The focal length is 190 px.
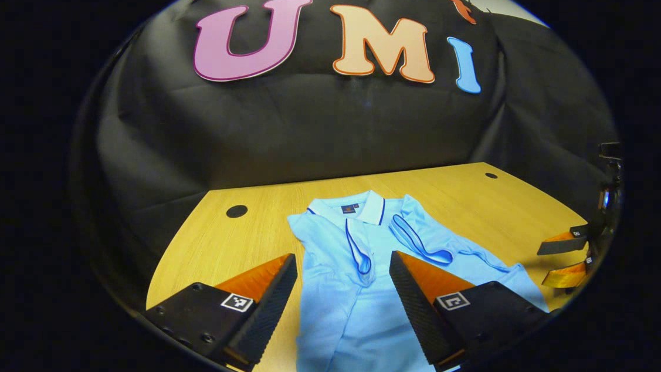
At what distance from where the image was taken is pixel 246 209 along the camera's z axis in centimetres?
40.5

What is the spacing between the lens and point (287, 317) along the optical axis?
0.538ft

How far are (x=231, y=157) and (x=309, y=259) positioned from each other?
0.376 m

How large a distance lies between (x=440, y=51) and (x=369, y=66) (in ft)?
0.894

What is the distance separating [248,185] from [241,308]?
50.1 cm

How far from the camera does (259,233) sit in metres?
0.318

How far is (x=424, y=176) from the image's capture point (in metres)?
0.498

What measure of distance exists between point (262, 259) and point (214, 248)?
10.4 centimetres

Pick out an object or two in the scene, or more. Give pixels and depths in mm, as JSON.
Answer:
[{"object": "wooden table", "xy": [214, 247], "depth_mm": 275}]

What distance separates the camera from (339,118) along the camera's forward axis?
45.6 cm

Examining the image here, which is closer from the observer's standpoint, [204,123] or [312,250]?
[312,250]

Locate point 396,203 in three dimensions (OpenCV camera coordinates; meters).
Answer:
(0.145, 0.044, 0.393)

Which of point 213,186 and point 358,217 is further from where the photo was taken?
point 213,186

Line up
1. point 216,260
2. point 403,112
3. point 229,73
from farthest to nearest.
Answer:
1. point 403,112
2. point 229,73
3. point 216,260

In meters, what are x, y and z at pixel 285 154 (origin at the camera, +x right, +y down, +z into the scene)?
(-0.120, -0.094, 0.485)

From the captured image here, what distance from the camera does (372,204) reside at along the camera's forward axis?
0.386 metres

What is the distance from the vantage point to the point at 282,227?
0.339m

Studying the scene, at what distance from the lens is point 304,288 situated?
0.206m
